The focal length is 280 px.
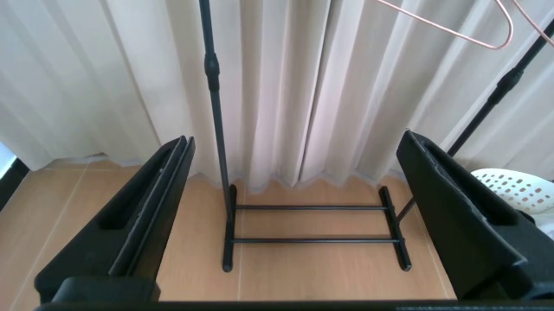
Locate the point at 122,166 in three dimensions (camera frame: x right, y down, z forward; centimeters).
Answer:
(-79.2, 5.9, 149.0)

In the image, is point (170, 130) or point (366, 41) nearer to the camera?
point (366, 41)

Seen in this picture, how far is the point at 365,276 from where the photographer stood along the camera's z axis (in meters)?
1.17

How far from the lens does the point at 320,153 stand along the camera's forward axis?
1313mm

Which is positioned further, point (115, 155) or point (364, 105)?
point (115, 155)

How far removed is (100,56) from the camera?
925 mm

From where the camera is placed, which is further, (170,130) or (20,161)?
(20,161)

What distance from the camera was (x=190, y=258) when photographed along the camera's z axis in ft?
3.88

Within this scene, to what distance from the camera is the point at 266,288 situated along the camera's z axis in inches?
44.01

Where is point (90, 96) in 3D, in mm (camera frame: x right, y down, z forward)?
(-707, -229, 1094)

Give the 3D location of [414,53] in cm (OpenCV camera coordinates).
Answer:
(46.9, -34.0, 93.3)

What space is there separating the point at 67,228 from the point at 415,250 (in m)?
1.55

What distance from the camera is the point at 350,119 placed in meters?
1.14

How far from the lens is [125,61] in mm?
927

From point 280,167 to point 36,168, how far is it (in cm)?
121.9

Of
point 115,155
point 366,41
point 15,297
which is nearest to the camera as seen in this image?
point 366,41

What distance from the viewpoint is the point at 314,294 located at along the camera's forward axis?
1114mm

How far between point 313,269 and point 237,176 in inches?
22.66

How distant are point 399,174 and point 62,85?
157.4 centimetres

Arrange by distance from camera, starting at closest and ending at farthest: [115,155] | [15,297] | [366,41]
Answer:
[366,41]
[15,297]
[115,155]

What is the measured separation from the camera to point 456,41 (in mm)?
854

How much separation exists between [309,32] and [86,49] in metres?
0.71

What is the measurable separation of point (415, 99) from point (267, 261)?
2.844 ft
